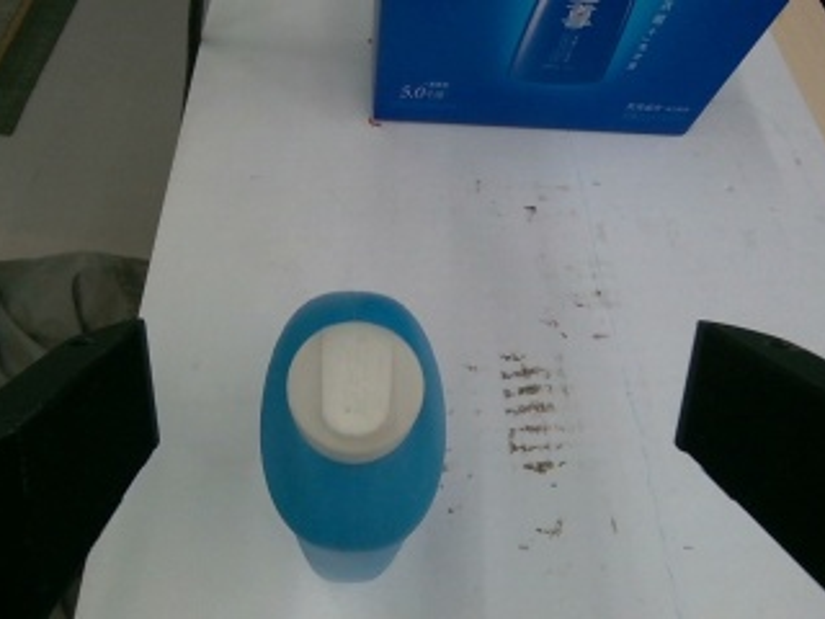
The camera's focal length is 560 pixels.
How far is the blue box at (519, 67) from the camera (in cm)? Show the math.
Real size: about 24.2 cm
Endpoints: (377, 67), (733, 67)
Apparent size = 733 - 377 = 356 px
Distance = focal length * real size / apparent size = 560 * 24.2 / 356 = 38.1 cm
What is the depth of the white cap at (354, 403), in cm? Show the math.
Real size: about 3.2 cm
Endpoints: (354, 323), (354, 462)
Apparent size = 462 - 323 = 139 px
Distance = focal length * real size / apparent size = 560 * 3.2 / 139 = 12.9 cm
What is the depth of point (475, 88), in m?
0.401
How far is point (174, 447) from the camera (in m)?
0.312
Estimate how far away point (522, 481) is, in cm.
30.9
